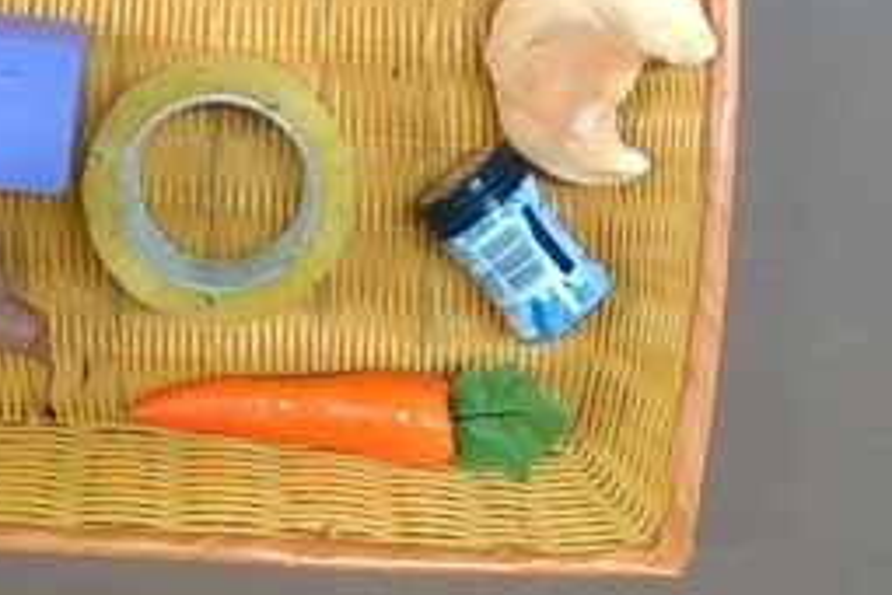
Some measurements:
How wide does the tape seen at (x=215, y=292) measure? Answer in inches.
4.4 in
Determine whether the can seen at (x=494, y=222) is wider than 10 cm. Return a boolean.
false
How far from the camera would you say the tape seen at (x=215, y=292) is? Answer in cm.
57.0 cm
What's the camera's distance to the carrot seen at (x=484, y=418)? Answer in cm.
57.9 cm
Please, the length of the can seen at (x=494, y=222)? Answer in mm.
83 mm
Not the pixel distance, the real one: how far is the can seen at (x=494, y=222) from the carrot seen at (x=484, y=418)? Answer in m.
0.085 m
